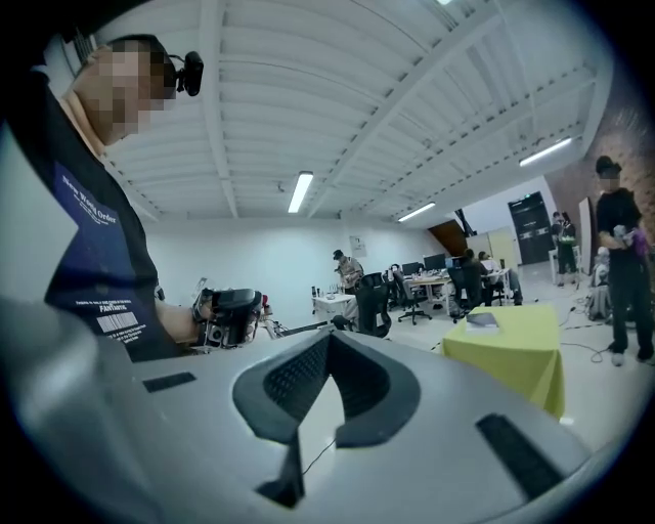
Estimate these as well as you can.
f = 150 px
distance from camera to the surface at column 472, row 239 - 4.81 m
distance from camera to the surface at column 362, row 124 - 1.60 m
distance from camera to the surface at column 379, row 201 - 3.64 m
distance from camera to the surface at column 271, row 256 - 3.38 m
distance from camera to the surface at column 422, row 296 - 2.85 m
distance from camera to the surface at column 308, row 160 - 2.18 m
